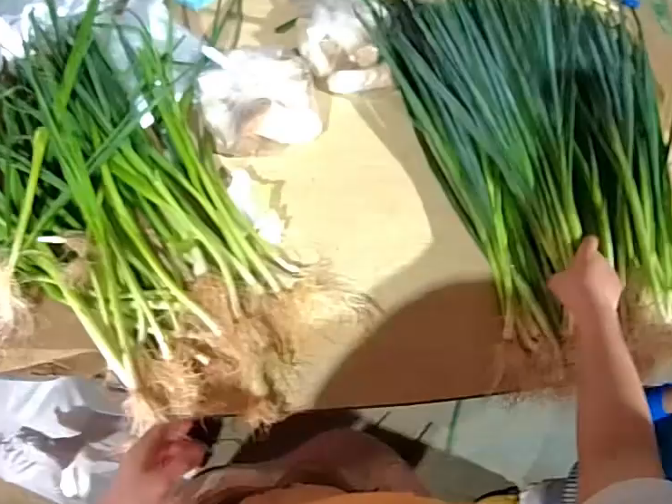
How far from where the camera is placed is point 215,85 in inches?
30.16

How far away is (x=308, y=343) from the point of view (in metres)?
0.695

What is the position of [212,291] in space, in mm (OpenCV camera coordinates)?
(-146, 47, 655)

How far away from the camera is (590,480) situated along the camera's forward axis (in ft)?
1.394

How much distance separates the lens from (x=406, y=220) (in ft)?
2.531

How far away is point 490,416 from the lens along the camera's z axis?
1.717m

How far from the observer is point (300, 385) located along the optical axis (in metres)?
0.674

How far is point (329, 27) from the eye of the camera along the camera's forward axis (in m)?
0.809

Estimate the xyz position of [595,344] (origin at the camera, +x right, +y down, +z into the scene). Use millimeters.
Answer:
(268, 99, 531)

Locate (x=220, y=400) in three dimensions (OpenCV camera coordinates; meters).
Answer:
(-0.136, 0.179, 0.646)

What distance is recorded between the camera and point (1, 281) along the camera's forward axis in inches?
23.32

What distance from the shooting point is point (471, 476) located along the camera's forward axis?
1429 mm
